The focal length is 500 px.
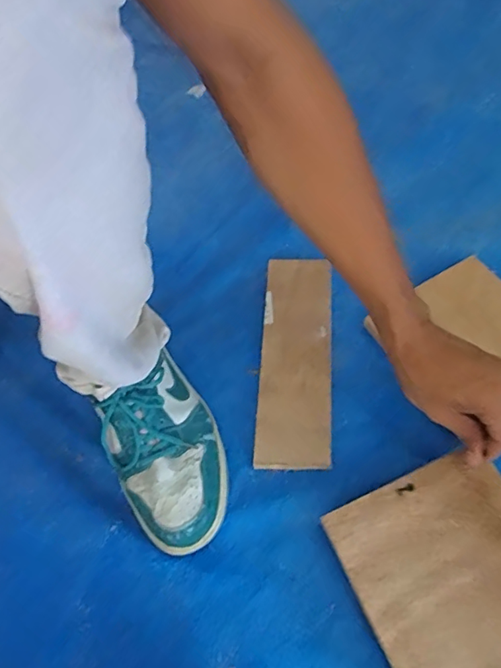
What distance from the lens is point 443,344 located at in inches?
16.46

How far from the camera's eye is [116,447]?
19.01 inches

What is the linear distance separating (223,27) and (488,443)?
0.369 meters

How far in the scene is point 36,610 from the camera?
1.543ft

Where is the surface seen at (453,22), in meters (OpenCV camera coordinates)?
(0.411, -0.631, 1.012)

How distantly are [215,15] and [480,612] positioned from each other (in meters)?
0.469

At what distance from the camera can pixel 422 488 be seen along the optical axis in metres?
0.448

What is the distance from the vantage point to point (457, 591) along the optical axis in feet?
1.357

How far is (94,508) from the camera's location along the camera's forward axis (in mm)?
505

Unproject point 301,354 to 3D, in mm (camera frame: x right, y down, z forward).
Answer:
(56, 23, 552)

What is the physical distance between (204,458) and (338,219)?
0.265m

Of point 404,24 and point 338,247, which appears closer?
point 338,247

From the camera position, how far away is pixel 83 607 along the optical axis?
466 mm

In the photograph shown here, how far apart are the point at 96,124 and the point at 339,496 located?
405 mm

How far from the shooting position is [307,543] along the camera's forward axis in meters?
0.467

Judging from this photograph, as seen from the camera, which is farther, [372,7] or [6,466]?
[372,7]

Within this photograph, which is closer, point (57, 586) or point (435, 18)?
point (57, 586)

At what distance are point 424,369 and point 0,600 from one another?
1.476 ft

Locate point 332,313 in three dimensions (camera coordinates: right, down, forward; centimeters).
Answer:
(9.6, -2.4, 58.9)

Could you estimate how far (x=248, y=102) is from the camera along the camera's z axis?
0.318m

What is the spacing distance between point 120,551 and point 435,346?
0.350 m

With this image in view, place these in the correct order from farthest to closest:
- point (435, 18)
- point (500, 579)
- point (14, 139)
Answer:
point (435, 18), point (500, 579), point (14, 139)

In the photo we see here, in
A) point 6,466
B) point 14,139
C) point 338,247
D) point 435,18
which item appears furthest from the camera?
point 435,18
